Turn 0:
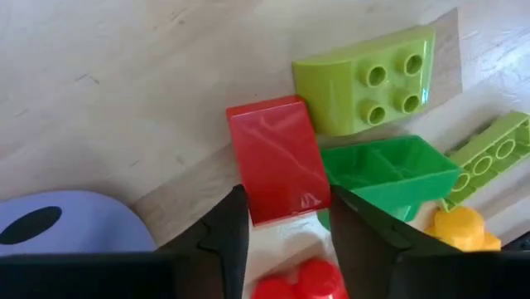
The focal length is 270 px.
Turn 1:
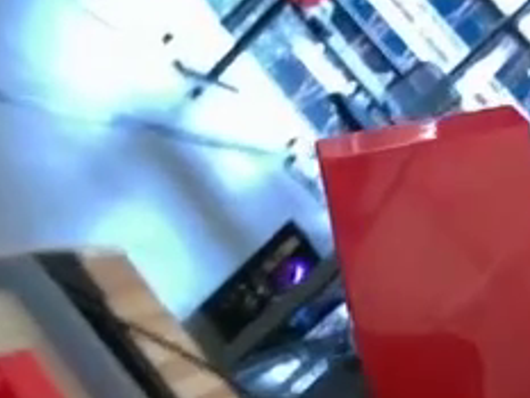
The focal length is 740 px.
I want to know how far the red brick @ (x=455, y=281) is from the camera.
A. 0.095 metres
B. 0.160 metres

A. 0.095 metres

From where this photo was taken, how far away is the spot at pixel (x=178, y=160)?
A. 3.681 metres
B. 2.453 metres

A. 3.681 metres

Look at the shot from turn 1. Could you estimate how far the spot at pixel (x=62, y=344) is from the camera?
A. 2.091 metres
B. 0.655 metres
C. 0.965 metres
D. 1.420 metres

B. 0.655 metres

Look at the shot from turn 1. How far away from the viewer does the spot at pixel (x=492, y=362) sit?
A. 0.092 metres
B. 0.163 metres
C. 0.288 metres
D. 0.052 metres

A. 0.092 metres

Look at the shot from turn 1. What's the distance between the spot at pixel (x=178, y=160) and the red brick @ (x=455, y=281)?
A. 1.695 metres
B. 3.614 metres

B. 3.614 metres

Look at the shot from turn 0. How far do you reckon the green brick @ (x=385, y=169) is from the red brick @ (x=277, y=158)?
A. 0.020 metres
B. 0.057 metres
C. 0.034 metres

B. 0.057 metres

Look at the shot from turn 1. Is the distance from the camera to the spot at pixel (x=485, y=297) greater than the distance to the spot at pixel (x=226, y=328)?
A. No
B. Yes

A. No

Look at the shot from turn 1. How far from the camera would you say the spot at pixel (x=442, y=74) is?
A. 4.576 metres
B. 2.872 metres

A. 4.576 metres

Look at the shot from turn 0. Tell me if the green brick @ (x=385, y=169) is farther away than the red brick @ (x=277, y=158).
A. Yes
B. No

A. Yes

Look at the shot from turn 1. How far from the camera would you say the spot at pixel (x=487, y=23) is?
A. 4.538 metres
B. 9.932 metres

A. 4.538 metres

